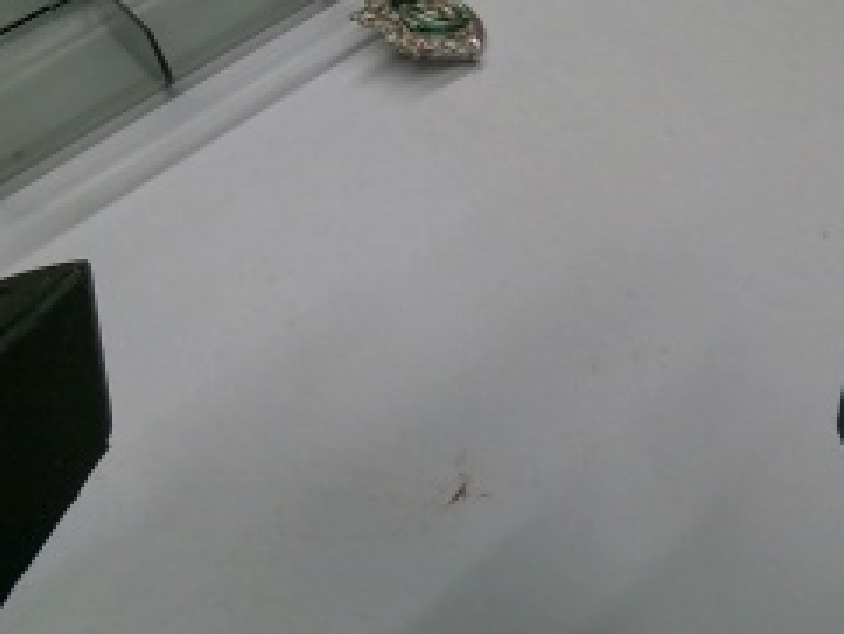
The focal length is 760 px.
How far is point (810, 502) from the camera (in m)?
0.14
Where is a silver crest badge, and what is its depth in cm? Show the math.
Location: (425, 22)
Edges: (351, 19), (481, 26)
Apparent size = √((481 − 351)² + (26 − 19)²) = 130 px
Physical size ≈ 3.7 cm
Depth = focal length × physical size ÷ apparent size = 760 × 3.7 ÷ 130 = 21.6 cm
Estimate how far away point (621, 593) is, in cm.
13.6
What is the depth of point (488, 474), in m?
0.15
